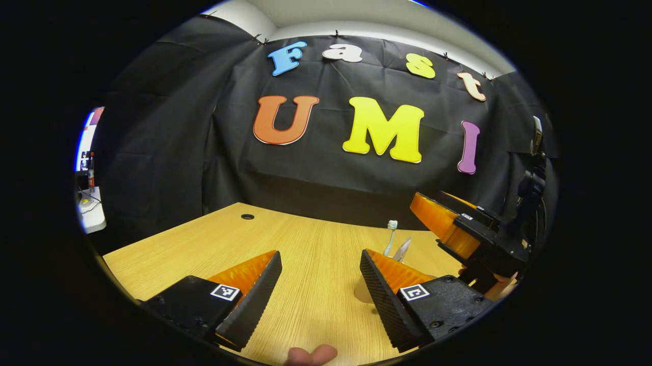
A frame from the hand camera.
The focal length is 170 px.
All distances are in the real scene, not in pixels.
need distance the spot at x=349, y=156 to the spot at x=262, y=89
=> 59.9 cm
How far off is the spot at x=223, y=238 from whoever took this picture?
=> 35.0 cm
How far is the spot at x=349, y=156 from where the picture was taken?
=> 66.6 cm
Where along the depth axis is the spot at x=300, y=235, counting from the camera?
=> 50.1 cm
